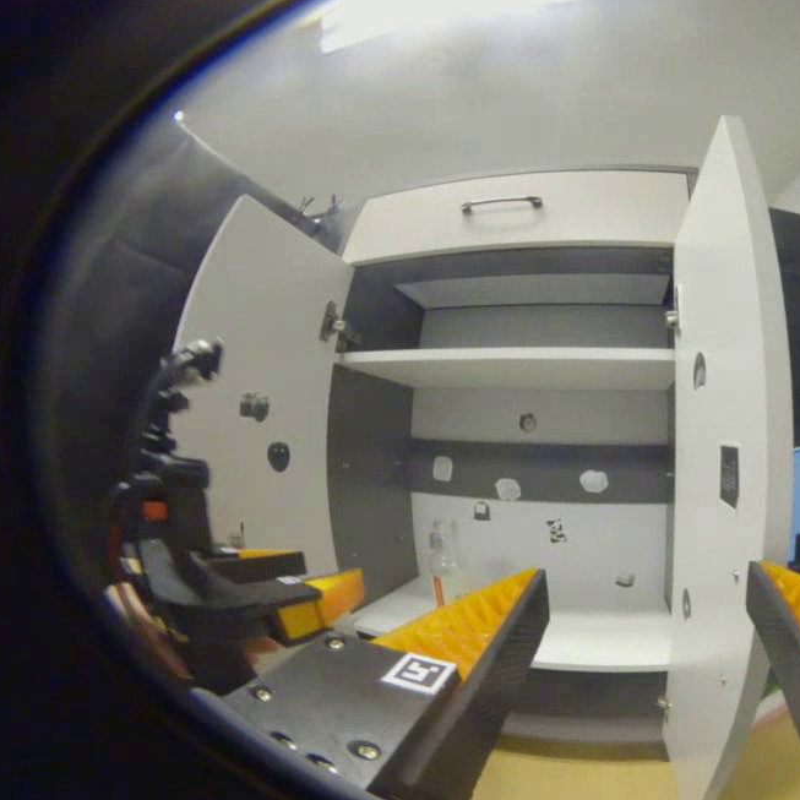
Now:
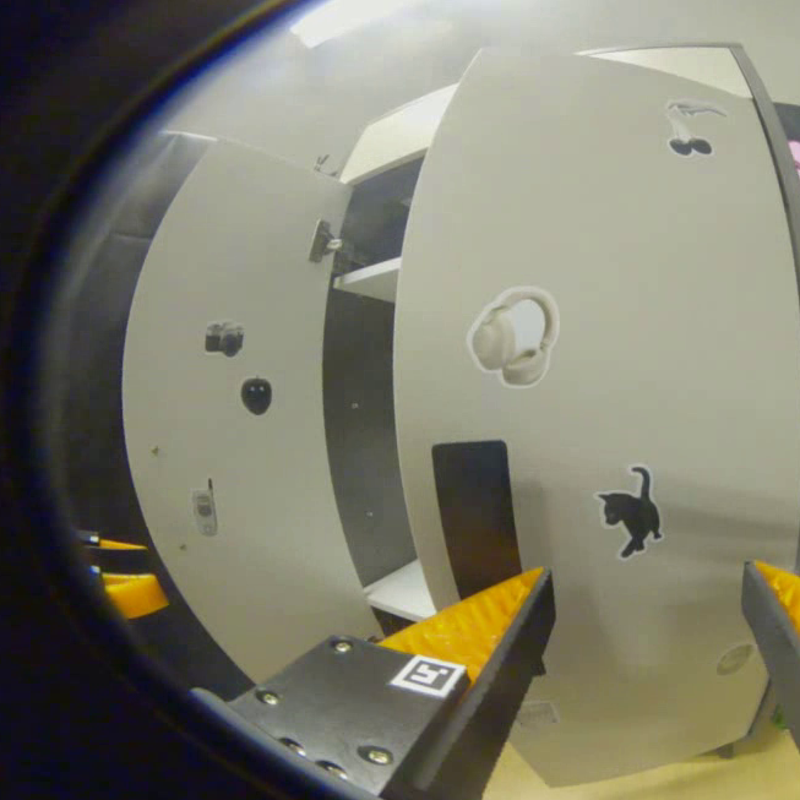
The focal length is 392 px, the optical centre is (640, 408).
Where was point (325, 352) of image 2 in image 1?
[329, 419]
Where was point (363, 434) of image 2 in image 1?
[353, 490]
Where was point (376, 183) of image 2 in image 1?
[376, 269]
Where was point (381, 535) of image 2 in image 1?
[362, 576]
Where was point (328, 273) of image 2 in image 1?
[333, 351]
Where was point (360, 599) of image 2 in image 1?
[349, 625]
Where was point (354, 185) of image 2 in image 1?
[356, 266]
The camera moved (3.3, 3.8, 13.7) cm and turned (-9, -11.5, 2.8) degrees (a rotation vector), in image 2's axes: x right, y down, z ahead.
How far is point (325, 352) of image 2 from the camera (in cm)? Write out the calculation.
In image 1: (329, 419)
Lens distortion: too large to triangulate
Depth by eye ≈ 33.6 cm
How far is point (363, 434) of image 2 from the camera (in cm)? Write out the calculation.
In image 1: (353, 490)
Lens distortion: too large to triangulate
Depth by eye ≈ 40.4 cm
